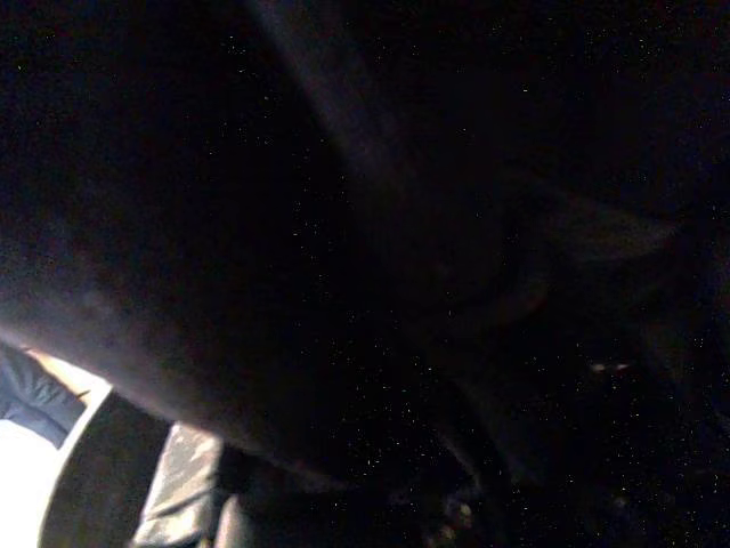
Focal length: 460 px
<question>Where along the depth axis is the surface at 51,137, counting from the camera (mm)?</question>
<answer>Approx. 48 mm.</answer>
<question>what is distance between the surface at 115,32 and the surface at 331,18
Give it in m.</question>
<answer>Approx. 0.026 m.</answer>
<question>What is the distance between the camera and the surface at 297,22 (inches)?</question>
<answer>Approx. 2.5 in.</answer>
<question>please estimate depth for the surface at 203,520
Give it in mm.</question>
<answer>Approx. 65 mm.</answer>
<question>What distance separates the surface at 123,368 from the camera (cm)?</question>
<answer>Approx. 6.5 cm.</answer>
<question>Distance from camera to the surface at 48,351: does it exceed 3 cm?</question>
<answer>Yes.</answer>
